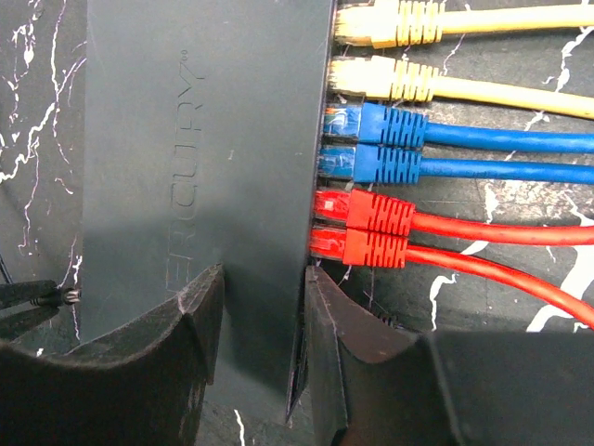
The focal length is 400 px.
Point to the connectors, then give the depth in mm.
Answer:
(381, 125), 134 mm

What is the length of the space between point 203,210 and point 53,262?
11.5 cm

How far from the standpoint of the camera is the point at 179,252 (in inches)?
6.05

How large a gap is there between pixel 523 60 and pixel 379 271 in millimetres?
88

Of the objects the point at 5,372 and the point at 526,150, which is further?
the point at 526,150

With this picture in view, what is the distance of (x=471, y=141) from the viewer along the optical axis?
5.33 inches

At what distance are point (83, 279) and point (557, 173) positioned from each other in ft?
0.599

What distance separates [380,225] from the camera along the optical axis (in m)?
0.137

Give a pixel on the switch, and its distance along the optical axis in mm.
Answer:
(196,139), 146 mm

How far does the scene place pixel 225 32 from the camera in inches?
5.44

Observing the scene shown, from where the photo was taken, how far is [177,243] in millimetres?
153

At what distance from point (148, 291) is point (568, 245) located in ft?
0.507

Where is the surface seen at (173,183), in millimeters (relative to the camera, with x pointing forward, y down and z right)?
(150, -15, -47)

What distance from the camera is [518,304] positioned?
145 mm

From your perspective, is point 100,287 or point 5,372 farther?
point 100,287

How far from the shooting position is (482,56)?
0.457 ft

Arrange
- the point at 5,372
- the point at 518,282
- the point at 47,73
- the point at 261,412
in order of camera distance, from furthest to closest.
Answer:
the point at 47,73, the point at 261,412, the point at 518,282, the point at 5,372

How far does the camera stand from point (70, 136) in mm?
195

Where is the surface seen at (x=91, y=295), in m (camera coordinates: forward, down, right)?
(0.167, 0.031, -0.088)
